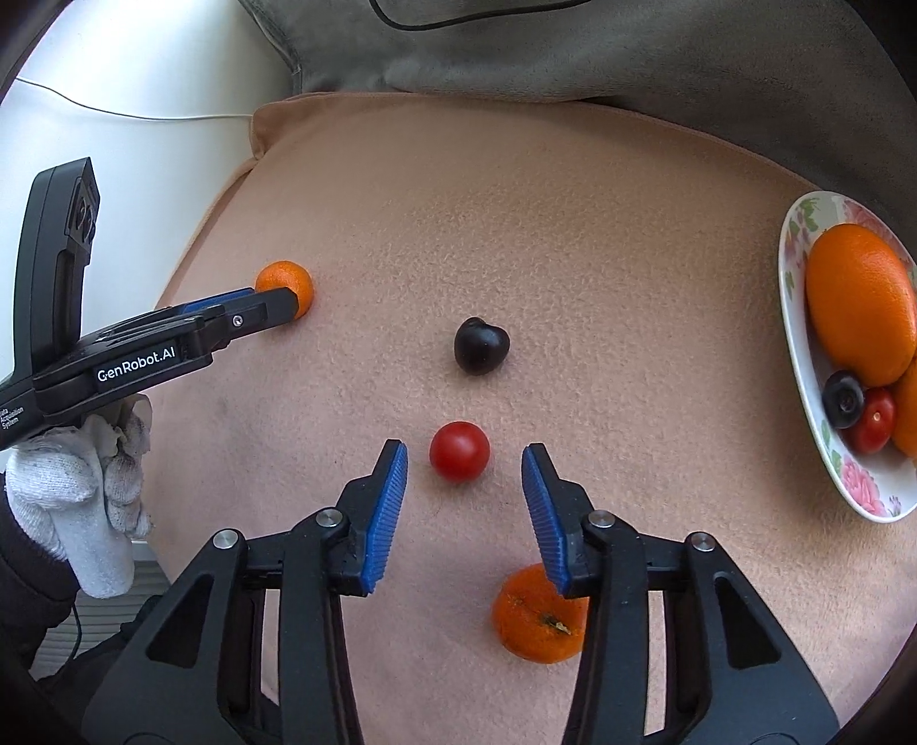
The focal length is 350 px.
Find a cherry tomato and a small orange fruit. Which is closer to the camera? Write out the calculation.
Cherry tomato: at (459, 449), depth ≈ 13.0 cm
Small orange fruit: at (275, 275), depth ≈ 18.0 cm
Compare the depths: 13.0 < 18.0
Closer to the camera: cherry tomato
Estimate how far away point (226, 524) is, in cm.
16.5
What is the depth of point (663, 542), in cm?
7.0
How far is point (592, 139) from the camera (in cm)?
17.8
